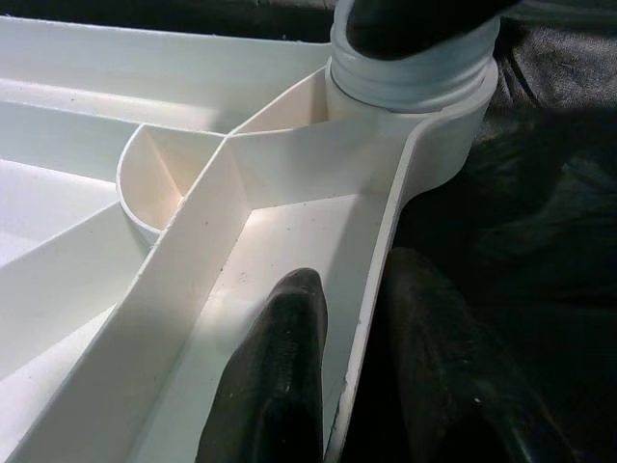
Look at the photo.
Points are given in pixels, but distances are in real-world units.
### Give an estimate of the distance between point (x=320, y=187) and point (x=534, y=166).
About 85 mm.

### Give an estimate of the distance between point (x=38, y=185) and point (x=73, y=205).
About 28 mm.

### Give an estimate of the distance between point (x=355, y=227) and point (x=19, y=75).
About 224 mm.

